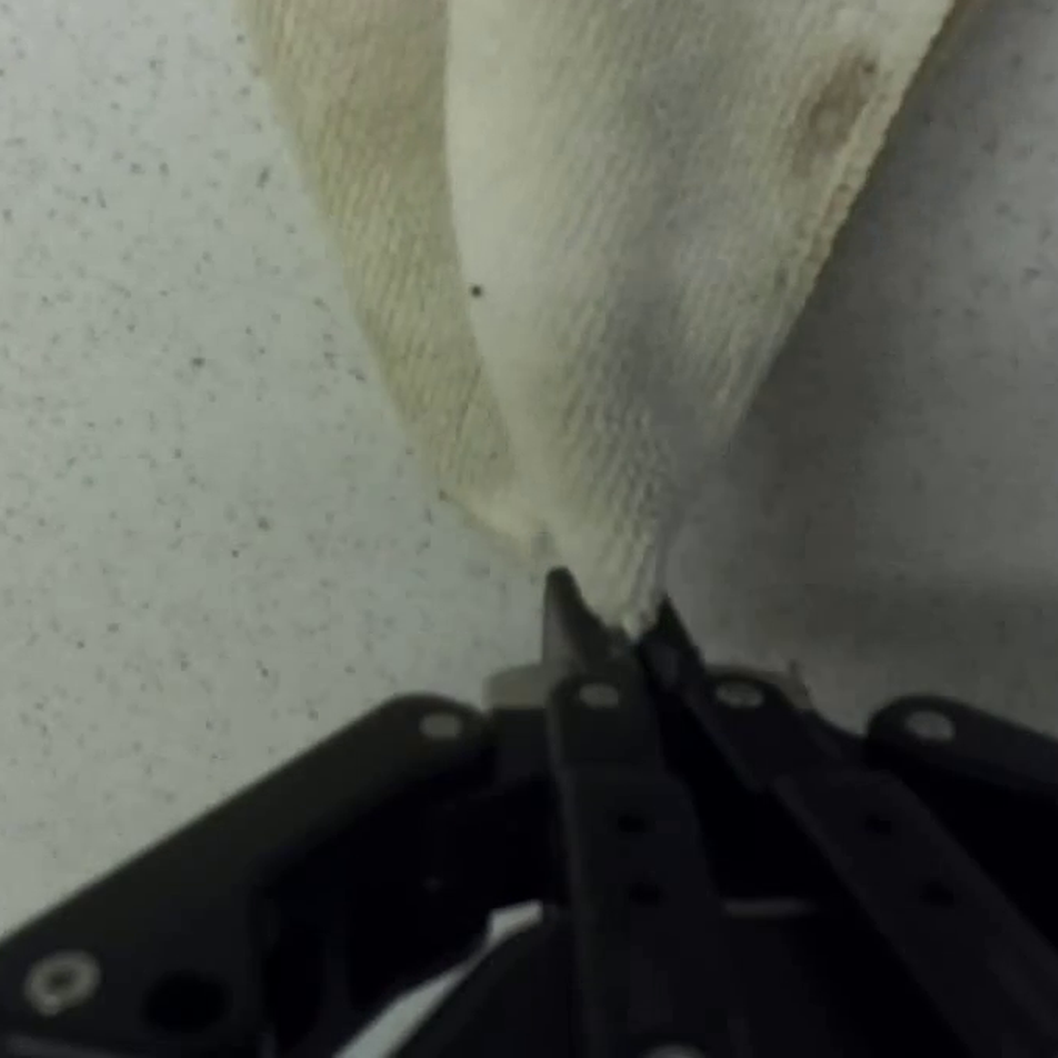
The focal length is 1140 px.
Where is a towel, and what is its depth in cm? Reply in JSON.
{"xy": [585, 108], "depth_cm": 15.1}
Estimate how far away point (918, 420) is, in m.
0.20
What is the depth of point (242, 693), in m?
0.25
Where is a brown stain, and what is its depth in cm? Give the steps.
Location: (835, 103)
Endpoints: (796, 167), (866, 54)
Size in pixels = √((866 - 796)² + (167 - 54)²) = 133 px
Real size ≈ 1.8 cm
Depth = focal length · real size / size in pixels = 1140 · 1.8 / 133 = 15.4 cm
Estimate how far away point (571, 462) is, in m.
0.15
